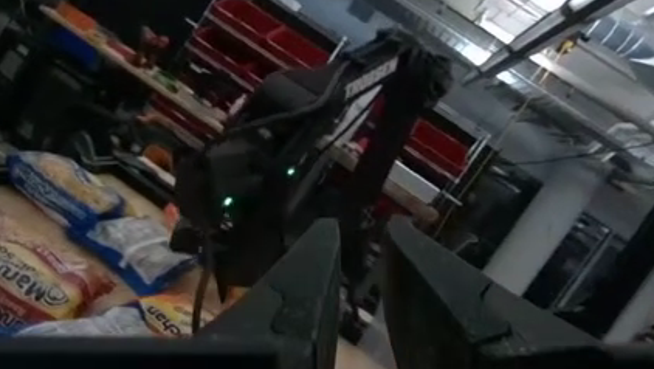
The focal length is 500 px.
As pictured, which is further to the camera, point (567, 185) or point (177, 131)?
point (567, 185)

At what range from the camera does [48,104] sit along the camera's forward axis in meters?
2.66

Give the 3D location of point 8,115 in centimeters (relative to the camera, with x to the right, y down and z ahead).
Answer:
(-180.8, -39.2, 278.3)

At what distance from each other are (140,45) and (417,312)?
3346 mm

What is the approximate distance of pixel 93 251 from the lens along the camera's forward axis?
53.7 cm

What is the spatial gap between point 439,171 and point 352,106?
3.43 metres

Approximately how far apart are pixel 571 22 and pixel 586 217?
216.7 cm

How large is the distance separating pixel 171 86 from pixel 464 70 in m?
2.92

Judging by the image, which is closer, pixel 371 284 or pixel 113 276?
pixel 113 276

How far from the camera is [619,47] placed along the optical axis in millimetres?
3426

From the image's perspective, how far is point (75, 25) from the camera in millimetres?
2899

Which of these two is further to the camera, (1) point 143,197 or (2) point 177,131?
(2) point 177,131

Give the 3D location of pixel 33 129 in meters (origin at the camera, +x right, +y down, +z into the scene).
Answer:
(-1.414, -0.265, 2.369)

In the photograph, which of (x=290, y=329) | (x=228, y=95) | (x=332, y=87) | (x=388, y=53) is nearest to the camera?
(x=290, y=329)

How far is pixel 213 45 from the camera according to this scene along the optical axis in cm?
412.7

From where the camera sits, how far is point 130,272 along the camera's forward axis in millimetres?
537

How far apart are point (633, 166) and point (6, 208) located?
200.75 inches

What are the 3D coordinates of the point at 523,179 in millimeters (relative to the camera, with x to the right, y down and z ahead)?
(1845, -56, 4754)

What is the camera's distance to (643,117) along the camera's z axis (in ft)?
13.71

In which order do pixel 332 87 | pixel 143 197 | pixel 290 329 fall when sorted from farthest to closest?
pixel 143 197, pixel 332 87, pixel 290 329

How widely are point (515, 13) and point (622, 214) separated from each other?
2097mm

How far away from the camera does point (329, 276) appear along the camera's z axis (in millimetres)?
77

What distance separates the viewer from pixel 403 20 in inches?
187.32
